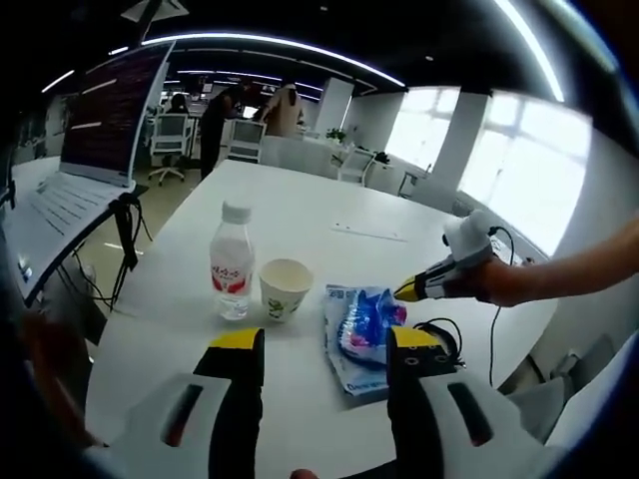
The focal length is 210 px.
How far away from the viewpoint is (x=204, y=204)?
532 mm

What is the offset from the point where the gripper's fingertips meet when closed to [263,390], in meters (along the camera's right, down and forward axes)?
(-0.074, 0.135, 0.075)

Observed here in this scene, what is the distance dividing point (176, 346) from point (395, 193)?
3816mm

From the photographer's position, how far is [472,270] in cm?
25.4

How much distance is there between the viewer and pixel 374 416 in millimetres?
198

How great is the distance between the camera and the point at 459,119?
8.046 ft

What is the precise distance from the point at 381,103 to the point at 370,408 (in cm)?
601.2

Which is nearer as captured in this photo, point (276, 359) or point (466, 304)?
point (276, 359)

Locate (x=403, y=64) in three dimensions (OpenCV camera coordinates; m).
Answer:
(1.661, -3.706, 3.111)

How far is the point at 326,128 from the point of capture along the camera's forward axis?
5.605 meters

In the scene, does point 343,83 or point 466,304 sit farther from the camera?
point 343,83

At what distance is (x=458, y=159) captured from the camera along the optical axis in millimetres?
2556

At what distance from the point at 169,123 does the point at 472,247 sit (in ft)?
10.269

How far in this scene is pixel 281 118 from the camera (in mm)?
2272

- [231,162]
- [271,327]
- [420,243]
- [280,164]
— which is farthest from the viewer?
[280,164]

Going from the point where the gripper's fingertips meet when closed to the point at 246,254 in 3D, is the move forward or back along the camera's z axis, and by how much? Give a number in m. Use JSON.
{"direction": "forward", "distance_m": 0.102}

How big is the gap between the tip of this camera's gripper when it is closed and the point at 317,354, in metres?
0.187

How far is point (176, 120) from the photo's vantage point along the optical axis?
1871 millimetres

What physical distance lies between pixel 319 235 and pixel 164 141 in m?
2.790

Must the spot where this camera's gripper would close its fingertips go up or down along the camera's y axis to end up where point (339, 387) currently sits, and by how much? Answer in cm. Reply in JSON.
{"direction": "down", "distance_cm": 14.9}

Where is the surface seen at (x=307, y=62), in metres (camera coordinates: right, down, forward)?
(-0.482, -4.522, 4.006)

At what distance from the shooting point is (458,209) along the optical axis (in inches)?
87.48

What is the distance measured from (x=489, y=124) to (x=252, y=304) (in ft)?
11.381

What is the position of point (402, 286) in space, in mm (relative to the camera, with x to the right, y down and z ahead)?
(135, 85, 347)

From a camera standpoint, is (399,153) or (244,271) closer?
(244,271)

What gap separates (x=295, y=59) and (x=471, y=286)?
19.594 ft

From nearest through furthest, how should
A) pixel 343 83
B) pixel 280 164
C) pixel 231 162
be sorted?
pixel 231 162, pixel 280 164, pixel 343 83
